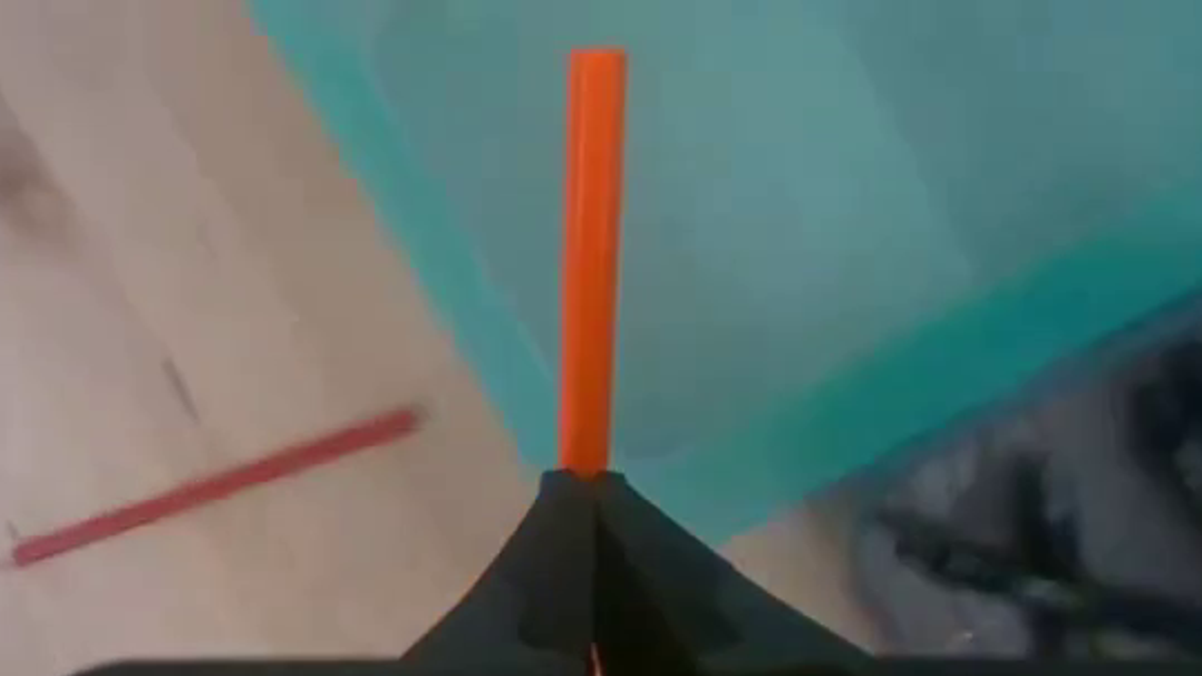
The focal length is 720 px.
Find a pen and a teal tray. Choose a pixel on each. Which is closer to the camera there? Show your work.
Pen: pixel (589, 246), depth ≈ 9.7 cm
Teal tray: pixel (875, 201), depth ≈ 21.4 cm
Comparison: 9.7 < 21.4
Closer: pen
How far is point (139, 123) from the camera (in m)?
0.240
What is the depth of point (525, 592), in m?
0.071
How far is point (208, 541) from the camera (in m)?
0.255
